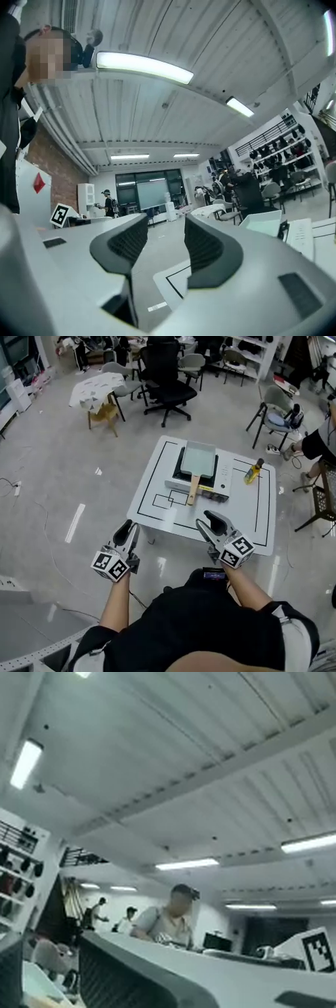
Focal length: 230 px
what depth is point x=140, y=890 at
=> Approximately 5.00 m.
How far away does point x=219, y=796 sit from the point where this was shot?
=> Approximately 3.02 m.
Roughly how far is point x=130, y=788 from point x=185, y=843 in the actual scene?
=> Approximately 1.58 m.
Estimate how far point x=155, y=898 lies from point x=208, y=765 in the physical scene.
=> Approximately 3.26 m.
Okay, point x=185, y=843 versus point x=208, y=765: which one's closer to the camera?
=> Point x=208, y=765.
Is point x=130, y=788 or point x=155, y=898 the nearer one?
=> Point x=130, y=788.
